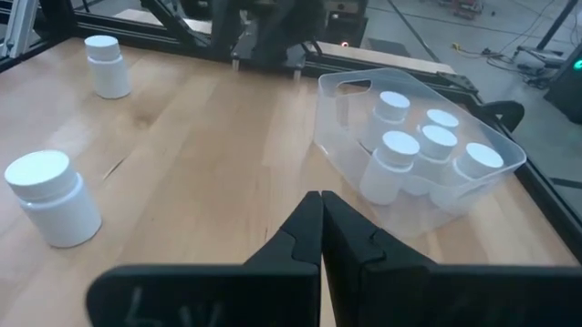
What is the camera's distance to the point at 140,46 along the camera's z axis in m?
0.51

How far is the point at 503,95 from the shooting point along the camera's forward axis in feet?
9.23

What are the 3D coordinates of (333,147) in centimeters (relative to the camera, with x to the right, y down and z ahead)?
(5.0, -1.9, 35.2)

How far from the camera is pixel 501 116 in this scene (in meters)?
0.50

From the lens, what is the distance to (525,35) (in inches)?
154.91

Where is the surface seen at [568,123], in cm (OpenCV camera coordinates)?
(240.0, -34.6, 255.4)

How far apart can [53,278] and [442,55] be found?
3837mm

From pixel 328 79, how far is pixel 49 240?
1.001ft

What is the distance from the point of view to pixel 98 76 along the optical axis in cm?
37.2

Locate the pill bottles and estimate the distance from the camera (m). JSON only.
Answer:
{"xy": [387, 166], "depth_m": 0.286}

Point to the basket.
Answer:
(338, 109)

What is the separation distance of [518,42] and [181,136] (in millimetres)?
4897

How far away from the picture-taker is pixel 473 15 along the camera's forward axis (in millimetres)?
4649

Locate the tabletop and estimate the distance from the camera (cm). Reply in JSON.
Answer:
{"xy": [210, 173], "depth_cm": 31.7}

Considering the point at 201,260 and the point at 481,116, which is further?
the point at 481,116

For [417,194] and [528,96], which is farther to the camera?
[528,96]

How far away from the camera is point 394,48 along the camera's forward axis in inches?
122.05

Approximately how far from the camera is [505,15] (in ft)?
14.52

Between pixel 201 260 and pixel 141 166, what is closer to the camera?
pixel 201 260

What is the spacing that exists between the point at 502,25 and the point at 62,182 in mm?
5593
